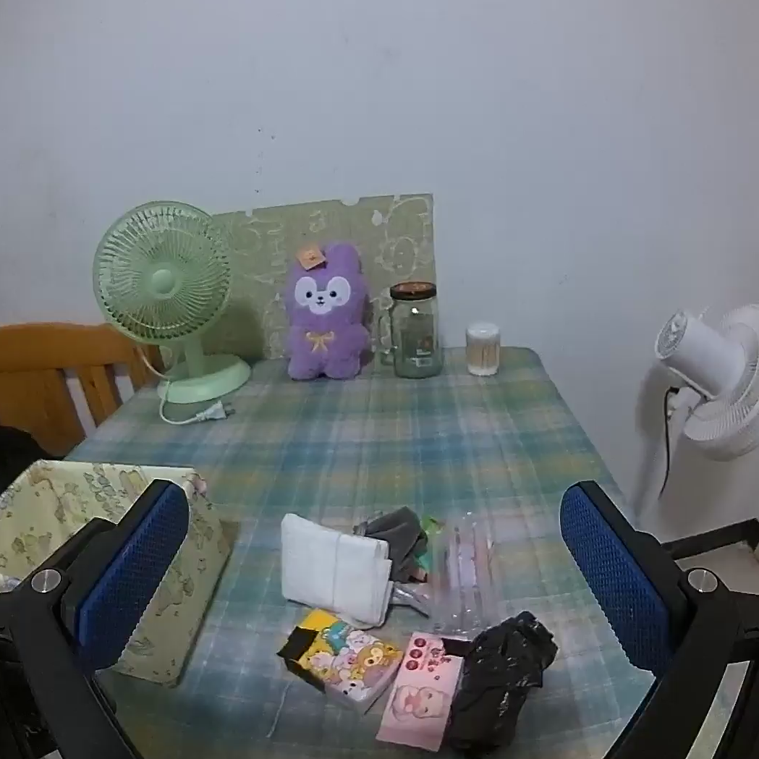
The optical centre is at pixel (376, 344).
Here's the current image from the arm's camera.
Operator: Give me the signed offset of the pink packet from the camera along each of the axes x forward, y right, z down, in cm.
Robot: (21.1, 2.6, 22.0)
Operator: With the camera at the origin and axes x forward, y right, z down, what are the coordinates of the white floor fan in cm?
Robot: (56.3, 60.8, 1.6)
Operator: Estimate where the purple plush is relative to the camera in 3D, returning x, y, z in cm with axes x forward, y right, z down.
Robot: (69.8, -7.3, -3.0)
